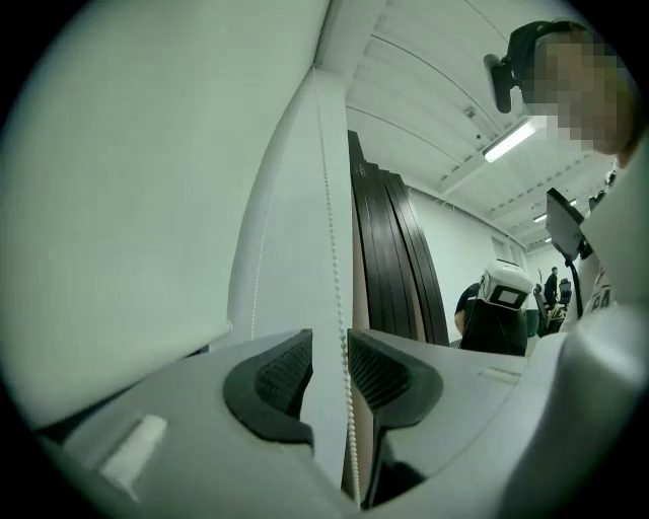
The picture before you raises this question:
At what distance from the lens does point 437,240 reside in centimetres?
182.3

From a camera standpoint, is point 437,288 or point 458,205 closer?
point 437,288

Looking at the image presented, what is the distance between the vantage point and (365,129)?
1.327 meters

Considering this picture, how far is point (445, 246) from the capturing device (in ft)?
6.051

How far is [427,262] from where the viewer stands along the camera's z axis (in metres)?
0.526

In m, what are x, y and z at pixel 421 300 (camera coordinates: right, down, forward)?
(0.329, 0.153, 0.471)

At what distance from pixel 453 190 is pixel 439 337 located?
238.7 centimetres

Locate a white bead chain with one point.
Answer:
[339,295]

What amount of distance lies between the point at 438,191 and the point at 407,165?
72.8cm

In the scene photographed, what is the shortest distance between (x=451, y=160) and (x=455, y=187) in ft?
1.344

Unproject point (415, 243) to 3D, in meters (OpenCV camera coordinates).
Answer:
(0.336, -0.049, 0.531)

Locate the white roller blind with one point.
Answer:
[132,203]

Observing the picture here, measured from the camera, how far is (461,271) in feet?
5.997

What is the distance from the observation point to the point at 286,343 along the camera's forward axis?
0.084m

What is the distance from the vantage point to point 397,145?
1462mm

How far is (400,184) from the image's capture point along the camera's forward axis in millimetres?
609

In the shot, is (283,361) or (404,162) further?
(404,162)

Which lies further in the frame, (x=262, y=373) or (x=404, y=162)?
(x=404, y=162)

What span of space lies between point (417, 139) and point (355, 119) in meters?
0.746
